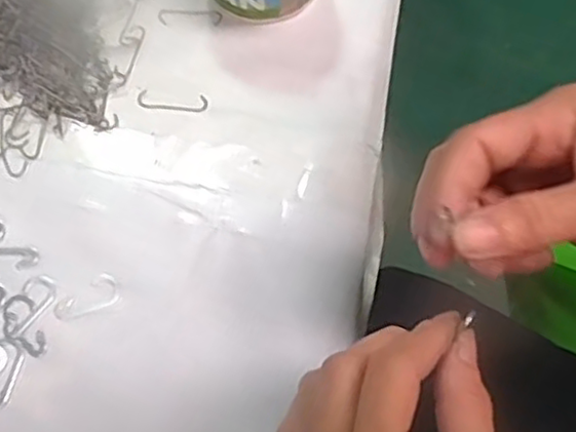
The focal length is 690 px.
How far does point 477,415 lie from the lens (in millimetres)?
244

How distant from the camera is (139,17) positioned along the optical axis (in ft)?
1.485

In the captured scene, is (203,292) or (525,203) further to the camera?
(203,292)

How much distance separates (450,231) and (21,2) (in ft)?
1.079

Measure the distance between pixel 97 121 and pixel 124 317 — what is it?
125 millimetres

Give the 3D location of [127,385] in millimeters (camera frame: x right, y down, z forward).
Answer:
(-85, 90, 361)

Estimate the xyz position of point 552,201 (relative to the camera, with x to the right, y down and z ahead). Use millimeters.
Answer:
(86, -5, 226)

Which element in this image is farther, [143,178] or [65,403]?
[143,178]

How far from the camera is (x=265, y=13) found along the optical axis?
44.8 centimetres

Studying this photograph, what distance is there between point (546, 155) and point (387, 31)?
237mm

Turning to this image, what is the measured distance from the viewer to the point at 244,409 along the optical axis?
1.170 feet

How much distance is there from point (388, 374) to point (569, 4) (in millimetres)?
1923

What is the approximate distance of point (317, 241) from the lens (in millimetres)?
397

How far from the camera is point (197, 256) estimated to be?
38.9 centimetres

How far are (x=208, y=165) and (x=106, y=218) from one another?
68 millimetres

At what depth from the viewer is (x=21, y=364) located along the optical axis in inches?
14.22

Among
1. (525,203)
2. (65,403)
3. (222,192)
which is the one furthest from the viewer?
(222,192)

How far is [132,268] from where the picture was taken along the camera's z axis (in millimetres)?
386

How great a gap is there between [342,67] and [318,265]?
0.432ft

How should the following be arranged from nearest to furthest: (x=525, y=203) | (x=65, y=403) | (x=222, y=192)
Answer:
(x=525, y=203)
(x=65, y=403)
(x=222, y=192)

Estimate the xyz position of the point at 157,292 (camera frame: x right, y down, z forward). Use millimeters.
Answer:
(-73, 43, 381)

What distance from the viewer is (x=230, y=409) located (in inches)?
14.05

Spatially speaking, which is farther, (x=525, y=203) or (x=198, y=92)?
(x=198, y=92)
